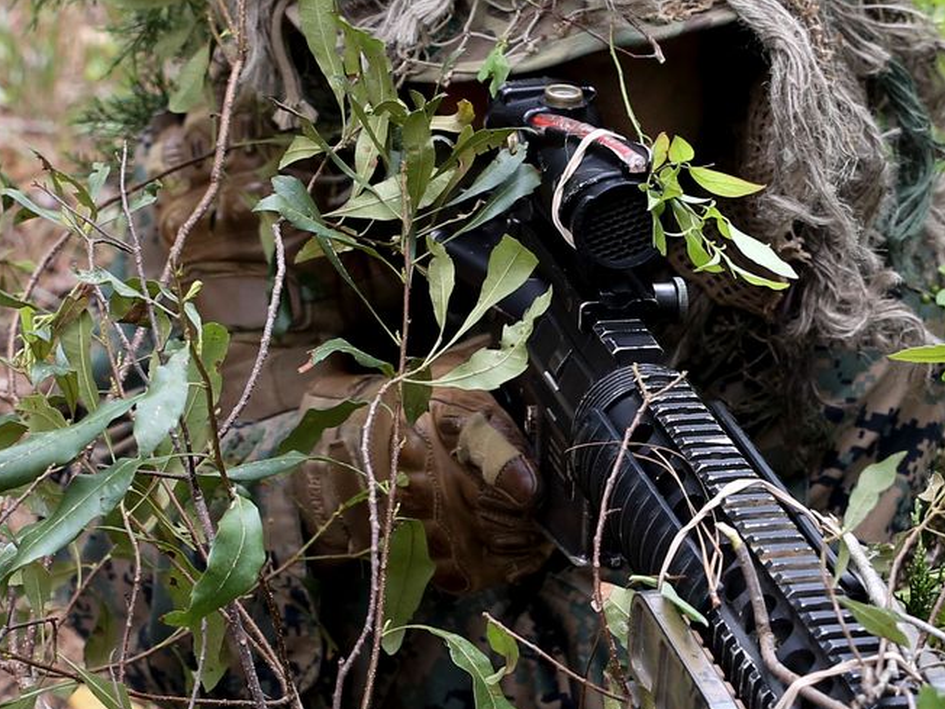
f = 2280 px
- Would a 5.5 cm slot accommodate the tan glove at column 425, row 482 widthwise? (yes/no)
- No
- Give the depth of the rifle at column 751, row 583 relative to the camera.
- Approx. 93 cm
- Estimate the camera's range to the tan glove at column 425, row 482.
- Approx. 123 cm
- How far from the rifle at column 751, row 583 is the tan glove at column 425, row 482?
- Approx. 34 cm
